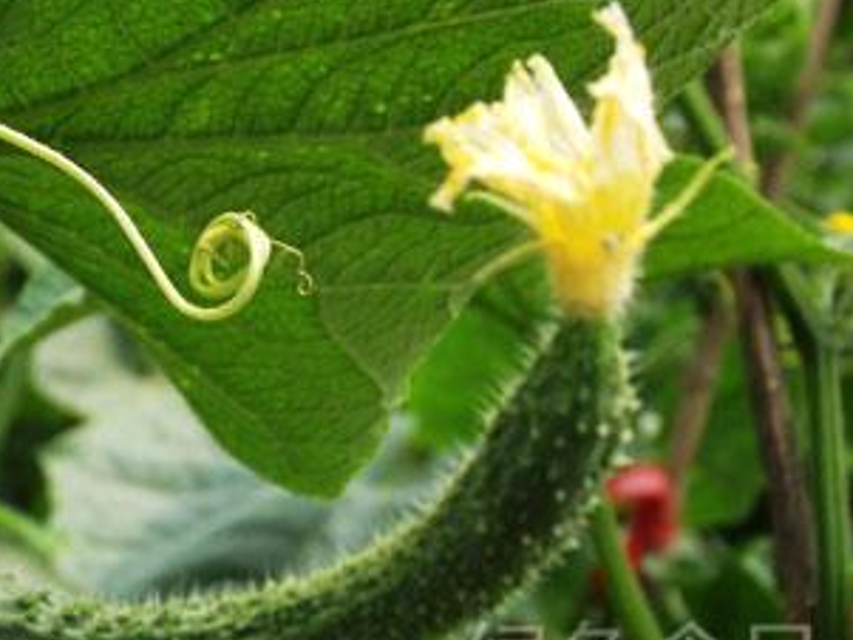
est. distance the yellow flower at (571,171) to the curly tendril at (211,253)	7.8 cm.
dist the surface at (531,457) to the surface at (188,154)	14.1 cm.
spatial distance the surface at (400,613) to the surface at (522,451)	3.5 cm.
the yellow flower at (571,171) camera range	46.9 cm.
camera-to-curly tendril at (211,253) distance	52.8 cm.
